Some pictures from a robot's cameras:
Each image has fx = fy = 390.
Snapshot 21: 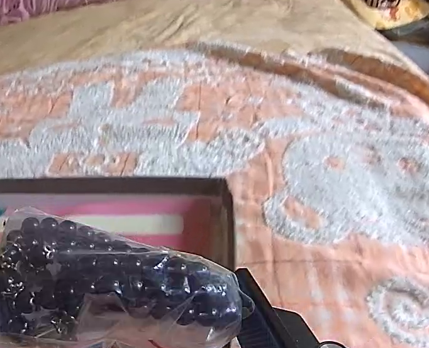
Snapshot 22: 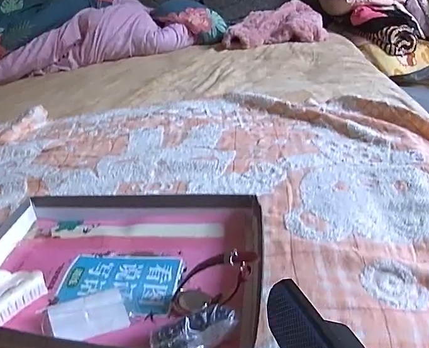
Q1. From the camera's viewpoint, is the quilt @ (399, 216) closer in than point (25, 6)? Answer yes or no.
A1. Yes

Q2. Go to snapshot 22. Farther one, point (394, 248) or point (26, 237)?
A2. Point (26, 237) is further away.

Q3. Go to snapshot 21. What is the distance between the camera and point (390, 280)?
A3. That's 10.9 inches.

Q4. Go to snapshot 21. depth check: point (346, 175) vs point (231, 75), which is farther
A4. Looks like point (231, 75).

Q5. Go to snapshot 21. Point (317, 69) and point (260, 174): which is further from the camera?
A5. Point (317, 69) is farther.

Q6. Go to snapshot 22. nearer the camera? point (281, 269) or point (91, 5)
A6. Point (281, 269) is nearer the lens.

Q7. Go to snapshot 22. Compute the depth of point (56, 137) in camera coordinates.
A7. Approximately 30.8 inches.

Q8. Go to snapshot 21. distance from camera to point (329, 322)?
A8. It's roughly 9.8 inches from the lens.

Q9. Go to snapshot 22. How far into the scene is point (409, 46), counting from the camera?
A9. The camera is 55.8 inches from point (409, 46).

